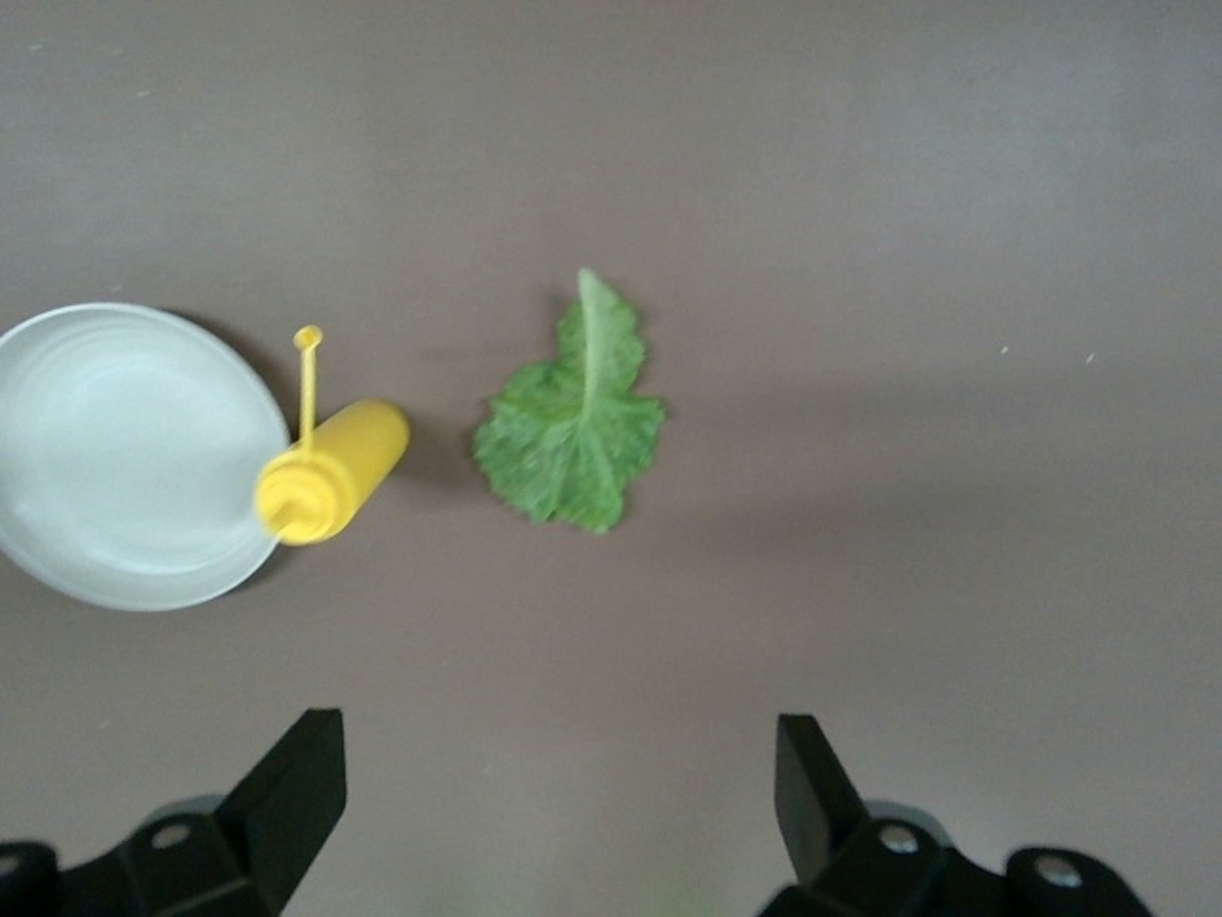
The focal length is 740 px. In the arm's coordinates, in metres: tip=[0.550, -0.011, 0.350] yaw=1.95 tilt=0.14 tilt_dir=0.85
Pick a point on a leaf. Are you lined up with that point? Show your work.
Leaf: at (566, 438)
Going straight down, the gripper lands at: (561, 437)
Gap right in the picture ≈ 0.003 m
Gap up in the picture ≈ -0.001 m
Picture right, in the arm's axes = (cos(yaw), sin(yaw)) = (cos(1.95), sin(1.95)) = (-0.370, 0.929)
Picture up, in the arm's axes = (-sin(yaw), cos(yaw)) = (-0.929, -0.370)
Move = gap right × picture right + gap up × picture up = 0.003 × (-0.370, 0.929) + (-0.001) × (-0.929, -0.370) = (0.000, 0.003) m
New position = tip + move = (0.550, -0.011) + (0.000, 0.003) = (0.550, -0.008) m
Distance to move = √(0.000² + 0.003²) = 0.003 m
Lined up (within 0.02 m)? 0.003 < 0.02, so yes
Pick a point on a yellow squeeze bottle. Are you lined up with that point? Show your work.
Yellow squeeze bottle: at (312, 488)
Going straight down, the gripper lands at: (561, 437)
Gap right in the picture ≈ -0.116 m
Gap up in the picture ≈ 0.005 m (measured parallel to the ground, though from here the point appears below the landing spot)
Picture right, in the arm's axes = (cos(yaw), sin(yaw)) = (cos(1.95), sin(1.95)) = (-0.370, 0.929)
Picture up, in the arm's axes = (-sin(yaw), cos(yaw)) = (-0.929, -0.370)
Move = gap right × picture right + gap up × picture up = -0.116 × (-0.370, 0.929) + 0.005 × (-0.929, -0.370) = (0.038, -0.110) m
New position = tip + move = (0.550, -0.011) + (0.038, -0.110) = (0.588, -0.121) m
Distance to move = √(0.038² + (-0.110)²) = 0.116 m
Lined up (within 0.02 m)? 0.116 ≥ 0.02, so no
